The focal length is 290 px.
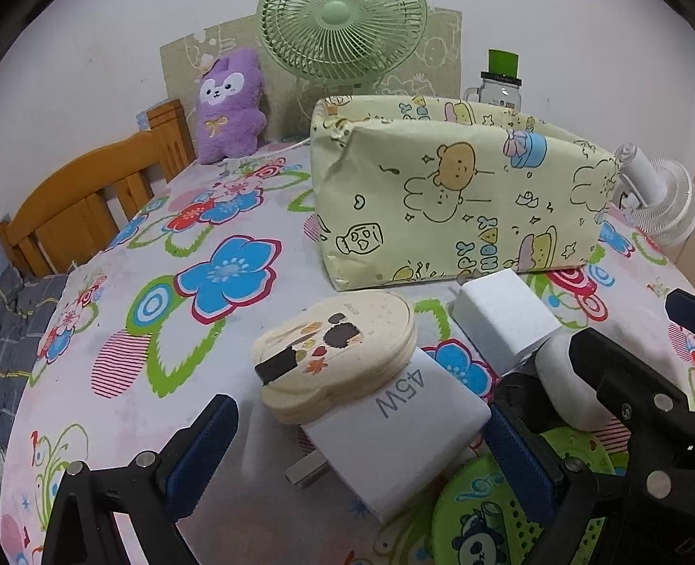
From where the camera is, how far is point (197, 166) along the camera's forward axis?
0.471m

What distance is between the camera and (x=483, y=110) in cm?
23.0

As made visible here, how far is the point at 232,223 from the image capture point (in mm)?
264

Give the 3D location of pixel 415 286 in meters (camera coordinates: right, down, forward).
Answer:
(0.042, 0.002, 0.176)

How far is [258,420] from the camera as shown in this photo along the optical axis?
12.0 cm

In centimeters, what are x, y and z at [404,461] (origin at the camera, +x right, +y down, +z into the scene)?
(1.8, 5.7, 8.0)

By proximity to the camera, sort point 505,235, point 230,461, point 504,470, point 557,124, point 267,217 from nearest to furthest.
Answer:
point 504,470
point 230,461
point 505,235
point 267,217
point 557,124

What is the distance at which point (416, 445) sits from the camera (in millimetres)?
84

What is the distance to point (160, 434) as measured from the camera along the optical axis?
0.369 feet

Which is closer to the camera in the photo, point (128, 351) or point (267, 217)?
point (128, 351)

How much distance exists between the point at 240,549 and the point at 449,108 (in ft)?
1.120

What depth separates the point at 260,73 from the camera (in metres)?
0.411

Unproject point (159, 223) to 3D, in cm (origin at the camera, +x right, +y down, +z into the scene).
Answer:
(-22.6, -7.7, 29.9)

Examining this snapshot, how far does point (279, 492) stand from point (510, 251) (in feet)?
0.580

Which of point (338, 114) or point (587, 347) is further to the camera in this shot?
point (338, 114)

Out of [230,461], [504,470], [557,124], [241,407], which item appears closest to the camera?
[504,470]

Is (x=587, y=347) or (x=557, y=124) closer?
(x=587, y=347)

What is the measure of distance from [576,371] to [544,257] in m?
0.107

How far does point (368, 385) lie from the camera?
0.099 metres

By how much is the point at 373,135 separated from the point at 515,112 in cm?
22.3

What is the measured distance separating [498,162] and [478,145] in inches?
0.57

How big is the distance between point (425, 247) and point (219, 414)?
0.419ft

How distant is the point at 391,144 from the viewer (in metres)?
0.113
